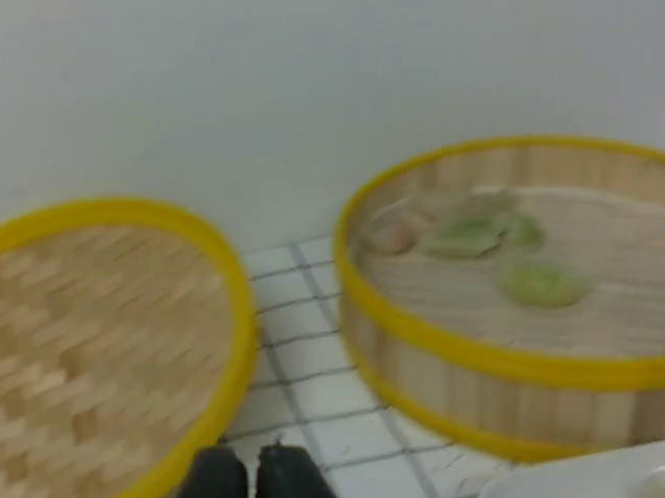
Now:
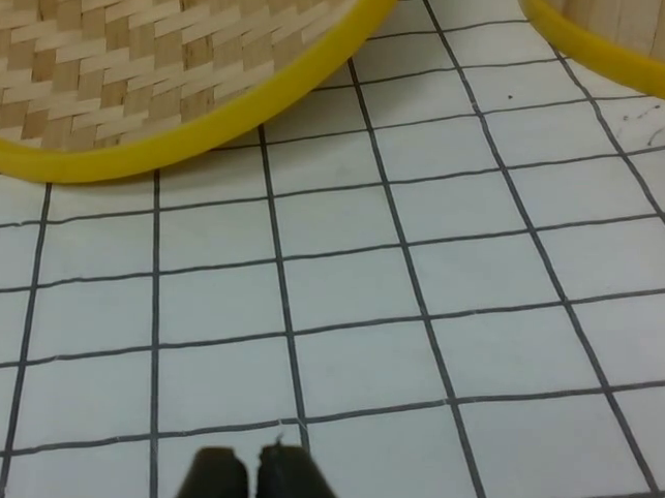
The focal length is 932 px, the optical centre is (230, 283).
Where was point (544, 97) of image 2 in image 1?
[372, 450]
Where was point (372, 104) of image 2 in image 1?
hidden
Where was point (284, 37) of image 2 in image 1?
[159, 420]
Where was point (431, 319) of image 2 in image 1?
out of view
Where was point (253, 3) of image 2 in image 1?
[130, 379]
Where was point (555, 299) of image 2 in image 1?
out of view
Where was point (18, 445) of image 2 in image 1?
out of view
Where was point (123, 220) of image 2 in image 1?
out of view
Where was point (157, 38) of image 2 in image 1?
[49, 409]
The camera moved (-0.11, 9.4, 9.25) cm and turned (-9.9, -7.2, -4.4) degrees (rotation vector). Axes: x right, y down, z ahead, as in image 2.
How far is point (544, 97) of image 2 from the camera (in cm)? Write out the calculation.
In image 1: (372, 450)
Lens distortion: small
With the camera's turn undone = (372, 450) rotated by (9.9, 7.2, 4.4) degrees = (484, 304)
Parallax in y = 304 - 97 = 207 px
Pixels from centre = 304 - 283 = 21 px
Depth = (focal length × move down - pixels from centre × move ahead) / parallax = (932 × 9.4 - 21 × 9.25) / 207 = (8760.8 - 194.25) / 207 = 8566.55 / 207 = 41.4 cm
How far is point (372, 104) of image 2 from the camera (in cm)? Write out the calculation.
In image 1: hidden, so can't triangulate
Depth by eye ≈ 42.7 cm
